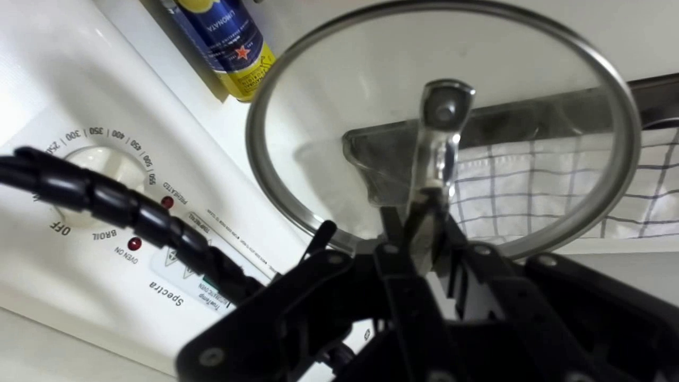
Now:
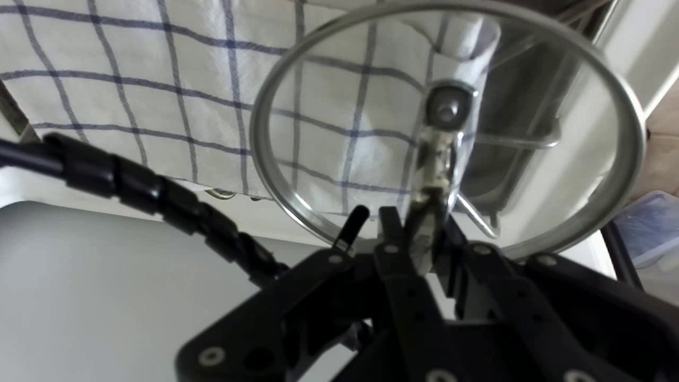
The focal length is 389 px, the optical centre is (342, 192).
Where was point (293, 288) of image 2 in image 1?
on the gripper
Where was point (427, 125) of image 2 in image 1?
moved
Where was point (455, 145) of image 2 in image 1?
moved
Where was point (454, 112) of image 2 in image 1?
moved
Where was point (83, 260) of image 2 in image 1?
hidden
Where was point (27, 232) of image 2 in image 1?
hidden
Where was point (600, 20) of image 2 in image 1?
out of view
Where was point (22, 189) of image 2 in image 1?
hidden
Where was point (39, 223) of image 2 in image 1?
hidden
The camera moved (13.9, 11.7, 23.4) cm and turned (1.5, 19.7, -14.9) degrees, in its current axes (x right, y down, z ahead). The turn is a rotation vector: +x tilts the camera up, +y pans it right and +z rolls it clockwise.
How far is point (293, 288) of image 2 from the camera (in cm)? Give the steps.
In image 1: it moves with the camera, so can't triangulate
Estimated depth ≈ 10.5 cm
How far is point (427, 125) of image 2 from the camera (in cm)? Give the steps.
In image 1: it moved, so can't triangulate
Estimated depth ≈ 13.9 cm
